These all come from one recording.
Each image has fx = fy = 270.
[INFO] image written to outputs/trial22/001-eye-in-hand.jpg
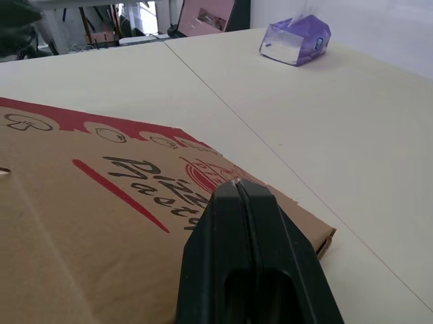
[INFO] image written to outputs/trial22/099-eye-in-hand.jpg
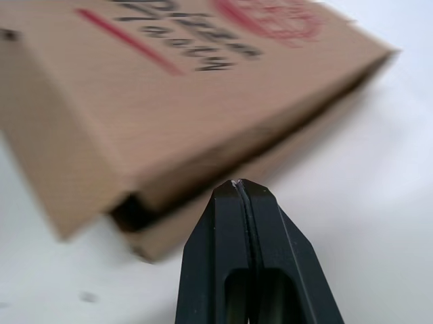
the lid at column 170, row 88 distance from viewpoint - 0.099 metres
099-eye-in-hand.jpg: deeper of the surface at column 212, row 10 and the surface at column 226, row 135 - The surface at column 212, row 10
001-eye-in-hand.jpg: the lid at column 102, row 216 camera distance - 0.091 metres
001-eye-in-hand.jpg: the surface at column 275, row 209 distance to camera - 0.072 metres
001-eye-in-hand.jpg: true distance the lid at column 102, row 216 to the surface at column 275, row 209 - 0.059 metres
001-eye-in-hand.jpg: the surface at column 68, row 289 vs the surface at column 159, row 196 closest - The surface at column 68, row 289
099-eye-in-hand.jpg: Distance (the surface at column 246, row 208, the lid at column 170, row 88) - 0.056 metres
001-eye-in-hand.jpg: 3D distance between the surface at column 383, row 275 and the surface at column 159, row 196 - 0.205 metres
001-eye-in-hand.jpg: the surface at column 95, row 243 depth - 0.079 metres
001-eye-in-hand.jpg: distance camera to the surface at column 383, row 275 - 0.217 metres
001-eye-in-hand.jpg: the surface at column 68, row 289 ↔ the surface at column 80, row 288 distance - 0.003 metres
